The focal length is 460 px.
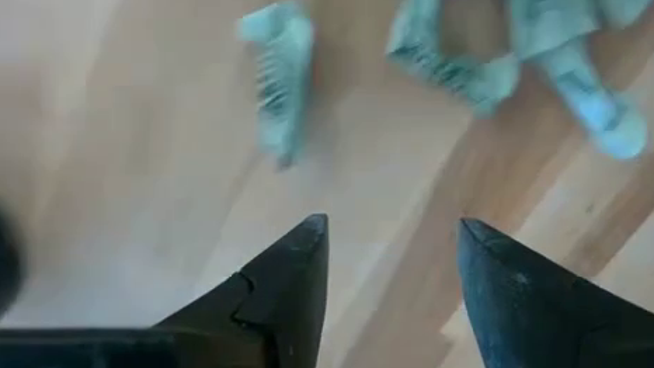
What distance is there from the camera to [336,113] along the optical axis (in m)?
0.17

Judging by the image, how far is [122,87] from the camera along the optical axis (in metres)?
0.17

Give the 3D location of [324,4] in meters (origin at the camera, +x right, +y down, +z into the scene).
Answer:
(-0.001, -0.063, 0.157)

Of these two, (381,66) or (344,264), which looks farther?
(344,264)

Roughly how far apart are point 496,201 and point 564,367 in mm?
124

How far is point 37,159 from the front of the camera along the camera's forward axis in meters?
0.19

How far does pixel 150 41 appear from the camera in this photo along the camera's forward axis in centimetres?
16.7

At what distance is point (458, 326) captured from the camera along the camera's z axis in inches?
8.24

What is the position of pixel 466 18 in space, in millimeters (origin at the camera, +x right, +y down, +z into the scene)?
(49, -58, 155)

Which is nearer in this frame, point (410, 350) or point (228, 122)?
point (228, 122)

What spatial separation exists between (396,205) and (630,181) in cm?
9.5

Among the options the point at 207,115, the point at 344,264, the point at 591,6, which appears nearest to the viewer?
the point at 591,6

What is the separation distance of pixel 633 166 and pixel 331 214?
0.404 ft

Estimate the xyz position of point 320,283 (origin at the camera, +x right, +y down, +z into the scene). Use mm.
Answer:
(-1, 21, 97)

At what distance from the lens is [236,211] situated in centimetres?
19.3

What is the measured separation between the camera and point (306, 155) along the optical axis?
0.18m

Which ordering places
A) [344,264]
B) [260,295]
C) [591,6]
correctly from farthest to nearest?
[344,264]
[591,6]
[260,295]

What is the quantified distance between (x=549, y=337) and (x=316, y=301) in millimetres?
44

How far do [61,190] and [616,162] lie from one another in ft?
0.74

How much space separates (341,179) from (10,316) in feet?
0.56

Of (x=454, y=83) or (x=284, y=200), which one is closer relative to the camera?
(x=454, y=83)

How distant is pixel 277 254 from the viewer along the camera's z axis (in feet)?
0.29

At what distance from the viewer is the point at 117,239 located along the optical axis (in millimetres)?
202
